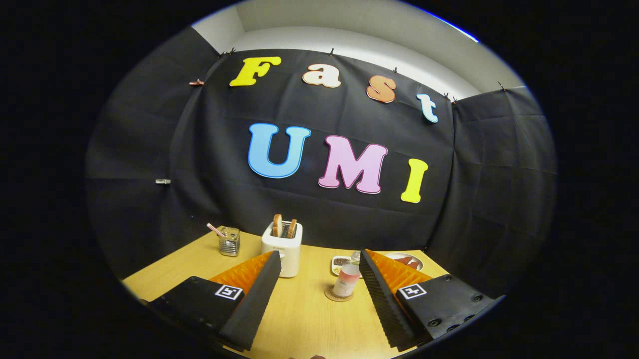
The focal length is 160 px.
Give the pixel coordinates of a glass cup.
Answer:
(229, 242)

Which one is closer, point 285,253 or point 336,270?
point 285,253

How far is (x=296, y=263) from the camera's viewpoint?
1.417 feet

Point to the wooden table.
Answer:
(304, 319)

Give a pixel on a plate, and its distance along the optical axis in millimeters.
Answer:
(408, 260), 608 millimeters

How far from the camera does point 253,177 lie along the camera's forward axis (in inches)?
29.07

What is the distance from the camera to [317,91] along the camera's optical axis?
0.774m

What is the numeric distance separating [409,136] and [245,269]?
42.38 inches

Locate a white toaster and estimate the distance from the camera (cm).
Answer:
(282, 252), 40.7 cm

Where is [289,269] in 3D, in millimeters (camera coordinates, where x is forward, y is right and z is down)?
(420, -102, 282)

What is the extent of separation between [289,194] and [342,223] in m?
0.321

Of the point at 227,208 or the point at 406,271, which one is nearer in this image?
the point at 406,271

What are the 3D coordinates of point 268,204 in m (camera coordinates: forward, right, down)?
(0.761, -0.269, 0.101)

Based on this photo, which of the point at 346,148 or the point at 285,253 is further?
the point at 346,148

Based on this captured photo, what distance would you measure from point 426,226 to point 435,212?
0.420ft

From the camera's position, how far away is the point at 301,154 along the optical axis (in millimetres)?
772

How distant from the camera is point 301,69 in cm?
75.0

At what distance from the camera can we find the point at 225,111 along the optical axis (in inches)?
26.97

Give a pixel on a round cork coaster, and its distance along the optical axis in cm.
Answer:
(339,295), 36.1 cm

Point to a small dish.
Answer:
[341,262]

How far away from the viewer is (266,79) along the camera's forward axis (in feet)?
2.344

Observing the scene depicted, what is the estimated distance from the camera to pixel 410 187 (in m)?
0.896

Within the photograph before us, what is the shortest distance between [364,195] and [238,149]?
0.699 meters
